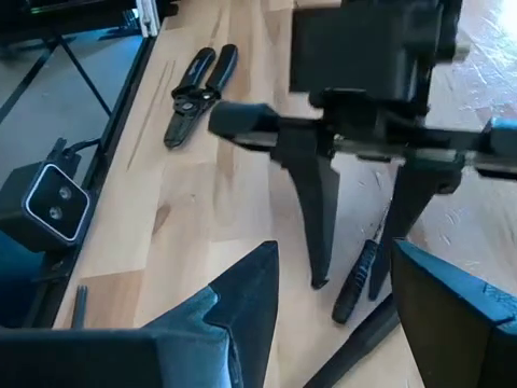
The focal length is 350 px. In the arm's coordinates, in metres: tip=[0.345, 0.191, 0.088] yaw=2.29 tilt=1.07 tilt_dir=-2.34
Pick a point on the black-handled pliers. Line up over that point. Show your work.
Black-handled pliers: pixel (193, 98)
Spot straight below the gripper: (352, 349)
Offset right in the picture: about -0.135 m
Offset up in the picture: about 0.238 m
Picture right, in the arm's axes = (cos(yaw), sin(yaw)) = (cos(2.29), sin(2.29)) = (-0.659, 0.752)
Picture up, in the arm's axes = (-sin(yaw), cos(yaw)) = (-0.752, -0.659)
Move = offset right * picture right + offset up * picture up = -0.135 * (-0.659, 0.752) + 0.238 * (-0.752, -0.659) = (-0.090, -0.258) m
New position = tip + move = (0.345, 0.191) + (-0.090, -0.258) = (0.255, -0.067) m
Length of the move = sqrt((-0.090)^2 + (-0.258)^2) = 0.273 m
Lined up already (within 0.02 m)? 0.273 >= 0.02, so no
